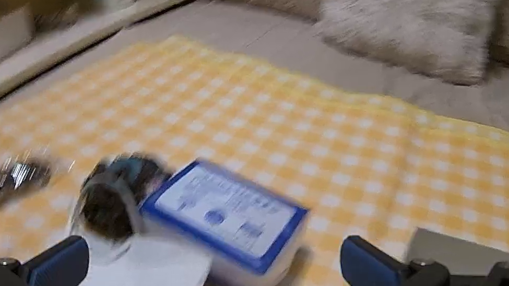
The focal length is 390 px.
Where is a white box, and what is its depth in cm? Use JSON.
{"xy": [248, 226], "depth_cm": 29.6}
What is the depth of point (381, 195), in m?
0.393
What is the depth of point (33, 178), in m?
0.385
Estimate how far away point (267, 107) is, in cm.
54.8
